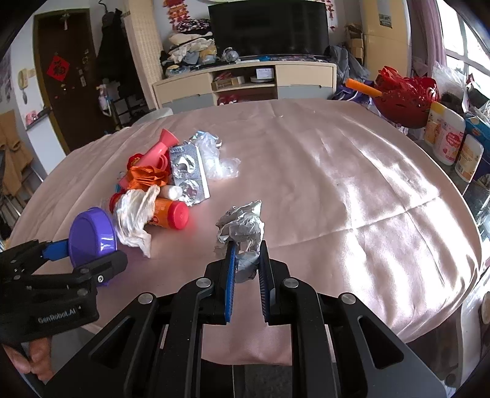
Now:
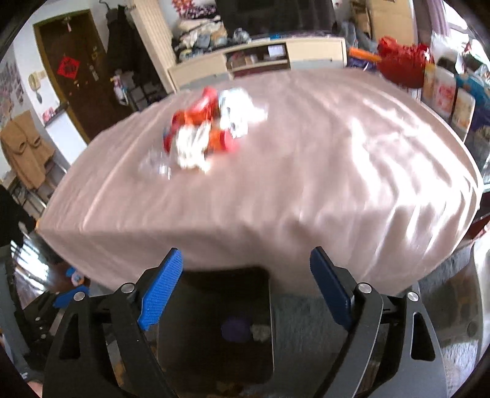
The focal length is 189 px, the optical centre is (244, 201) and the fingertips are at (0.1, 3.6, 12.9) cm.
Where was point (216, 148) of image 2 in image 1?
[164, 226]
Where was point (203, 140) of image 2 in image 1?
[147, 213]
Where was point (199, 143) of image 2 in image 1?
[142, 216]
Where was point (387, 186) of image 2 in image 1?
[381, 304]
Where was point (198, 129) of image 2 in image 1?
[145, 194]
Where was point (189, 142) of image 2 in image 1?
[133, 212]
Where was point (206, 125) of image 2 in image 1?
[154, 191]
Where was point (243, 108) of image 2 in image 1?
[205, 163]
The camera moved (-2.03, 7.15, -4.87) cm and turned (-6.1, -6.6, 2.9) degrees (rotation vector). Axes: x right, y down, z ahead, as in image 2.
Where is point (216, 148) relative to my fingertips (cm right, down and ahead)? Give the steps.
Same point in image 1: (164, 226)
Lens distortion: small
With the camera's turn undone = (164, 226) rotated by (6.1, 6.6, -2.9) degrees = (190, 208)
Disparity in y = 208 - 148 = 60 px
Pixels from centre = 208 - 201 = 7 px
Depth = (focal length · move down - pixels from centre · move ahead) / disparity = (189 · 7.15 - 7 · (-4.87)) / 60 = (1351.35 - (-34.09)) / 60 = 1385.44 / 60 = 23.1 cm
Right of the camera ≈ -3.5 cm
Down from the camera ≈ -6.6 cm
From the fingertips = (right, down, depth) - fingertips = (-3.5, -6.6, 23.1) - (0.1, 3.6, 12.9) = (-3.6, -10.2, 10.2) cm
Would the fingertips close on that exact spot? no
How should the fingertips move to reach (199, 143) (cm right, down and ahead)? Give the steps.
Same point in image 1: (142, 216)
Lens distortion: too large to triangulate
Depth by eye ≈ 20.3 cm
Right of the camera ≈ -5.1 cm
Down from the camera ≈ -6.6 cm
From the fingertips = (right, down, depth) - fingertips = (-5.1, -6.6, 20.3) - (0.1, 3.6, 12.9) = (-5.2, -10.2, 7.4) cm
Would the fingertips close on that exact spot? no
